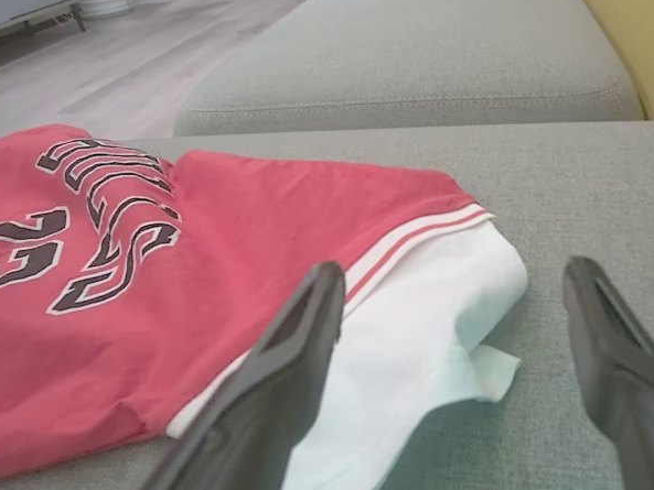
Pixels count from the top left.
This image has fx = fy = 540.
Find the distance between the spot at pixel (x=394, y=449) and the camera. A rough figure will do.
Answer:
0.15 metres
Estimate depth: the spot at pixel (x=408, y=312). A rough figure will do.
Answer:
0.20 metres
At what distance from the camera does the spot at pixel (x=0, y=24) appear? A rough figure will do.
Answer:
2.67 metres
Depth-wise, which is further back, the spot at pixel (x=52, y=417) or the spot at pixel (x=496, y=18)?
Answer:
the spot at pixel (x=496, y=18)
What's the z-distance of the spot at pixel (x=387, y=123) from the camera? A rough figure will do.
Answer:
0.60 metres
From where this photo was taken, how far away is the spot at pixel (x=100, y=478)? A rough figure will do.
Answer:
0.20 metres
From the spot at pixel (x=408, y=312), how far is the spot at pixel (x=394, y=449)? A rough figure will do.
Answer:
0.06 metres
